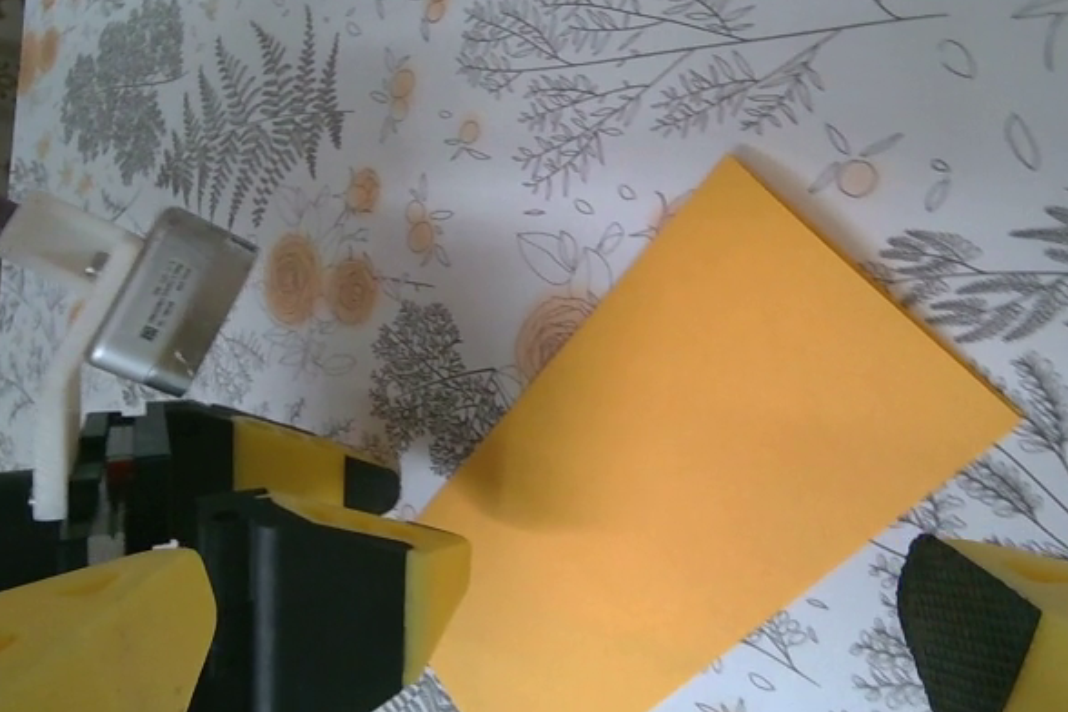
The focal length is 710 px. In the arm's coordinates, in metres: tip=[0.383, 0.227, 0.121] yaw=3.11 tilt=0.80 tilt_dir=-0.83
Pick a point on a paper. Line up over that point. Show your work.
Paper: pixel (747, 435)
Spot straight below the gripper: (804, 478)
Offset right in the picture ~ -0.015 m
Offset up in the picture ~ 0.011 m
Picture right, in the arm's axes = (cos(yaw), sin(yaw)) = (cos(3.11), sin(3.11)) = (-1.000, 0.032)
Picture up, in the arm's axes = (-sin(yaw), cos(yaw)) = (-0.032, -1.000)
Move = offset right * picture right + offset up * picture up = -0.015 * (-1.000, 0.032) + 0.011 * (-0.032, -1.000) = (0.015, -0.011) m
Goal = tip + move = (0.383, 0.227) + (0.015, -0.011) = (0.398, 0.216) m
Length of the move = sqrt(0.015**2 + (-0.011)**2) = 0.019 m
Lined up before the move (within 0.02 m)? 0.019 < 0.02, so yes
